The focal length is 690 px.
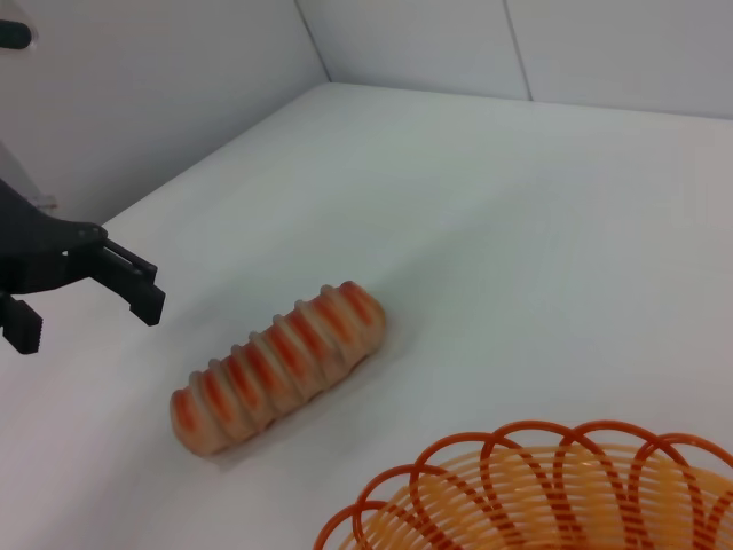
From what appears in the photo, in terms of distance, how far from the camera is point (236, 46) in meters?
1.013

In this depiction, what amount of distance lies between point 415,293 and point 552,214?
121 millimetres

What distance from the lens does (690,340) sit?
1.237ft

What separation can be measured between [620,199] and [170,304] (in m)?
0.418

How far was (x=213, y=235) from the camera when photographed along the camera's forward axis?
2.505ft

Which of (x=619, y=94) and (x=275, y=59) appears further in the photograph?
(x=275, y=59)

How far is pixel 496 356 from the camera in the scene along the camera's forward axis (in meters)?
0.428

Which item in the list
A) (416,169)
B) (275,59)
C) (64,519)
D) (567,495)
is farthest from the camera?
(275,59)

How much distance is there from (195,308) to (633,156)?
0.400 meters

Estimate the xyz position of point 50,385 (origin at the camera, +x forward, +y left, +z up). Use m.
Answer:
(0.638, 0.294, -0.099)

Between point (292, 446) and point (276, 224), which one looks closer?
point (292, 446)

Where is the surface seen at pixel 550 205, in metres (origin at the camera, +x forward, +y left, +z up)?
(0.537, -0.136, 0.055)

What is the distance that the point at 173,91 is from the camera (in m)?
0.989

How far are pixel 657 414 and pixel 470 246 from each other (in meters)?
0.220

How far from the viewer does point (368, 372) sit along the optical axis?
1.527 ft

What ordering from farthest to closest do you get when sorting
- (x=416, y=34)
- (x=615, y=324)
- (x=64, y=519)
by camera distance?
(x=416, y=34) > (x=64, y=519) > (x=615, y=324)

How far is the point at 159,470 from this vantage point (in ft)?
1.558

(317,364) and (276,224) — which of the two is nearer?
(317,364)

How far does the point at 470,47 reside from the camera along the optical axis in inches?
28.82

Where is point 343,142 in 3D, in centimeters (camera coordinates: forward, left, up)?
(82.8, 3.7, 16.0)

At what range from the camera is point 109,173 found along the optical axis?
0.981 meters

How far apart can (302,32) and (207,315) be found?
596 millimetres

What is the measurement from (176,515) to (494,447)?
23.1 cm
